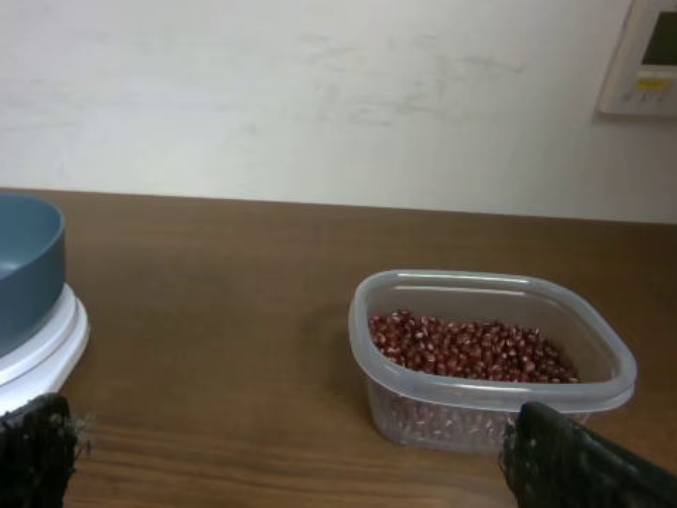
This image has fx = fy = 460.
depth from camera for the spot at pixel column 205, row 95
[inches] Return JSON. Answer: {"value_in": 21.9}
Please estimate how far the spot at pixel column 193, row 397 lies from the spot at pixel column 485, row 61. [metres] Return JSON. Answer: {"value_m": 0.482}
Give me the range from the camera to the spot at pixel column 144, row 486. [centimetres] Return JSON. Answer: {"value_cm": 25.4}
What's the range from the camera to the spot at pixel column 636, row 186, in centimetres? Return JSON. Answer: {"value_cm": 62.5}
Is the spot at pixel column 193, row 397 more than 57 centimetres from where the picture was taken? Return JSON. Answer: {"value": false}
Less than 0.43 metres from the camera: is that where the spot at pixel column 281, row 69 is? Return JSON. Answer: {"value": false}
